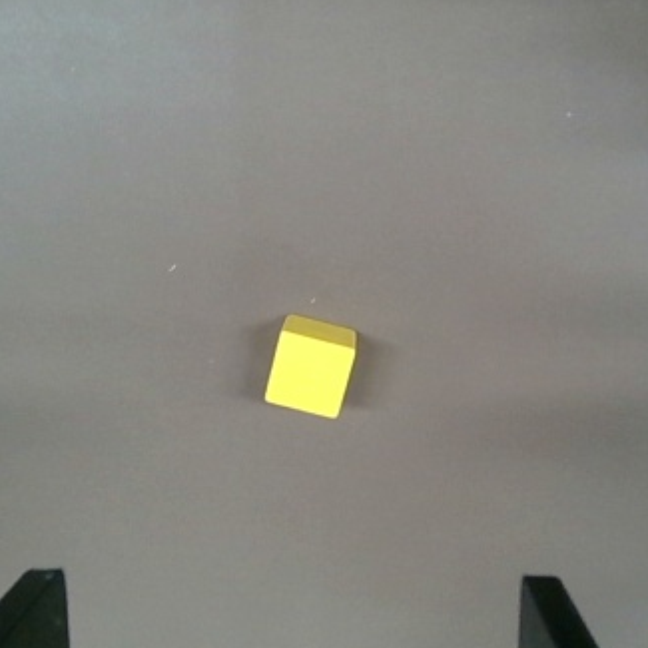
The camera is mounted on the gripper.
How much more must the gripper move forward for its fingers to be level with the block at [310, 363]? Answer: Close to 337 millimeters.
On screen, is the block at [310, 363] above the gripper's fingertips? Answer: Yes.
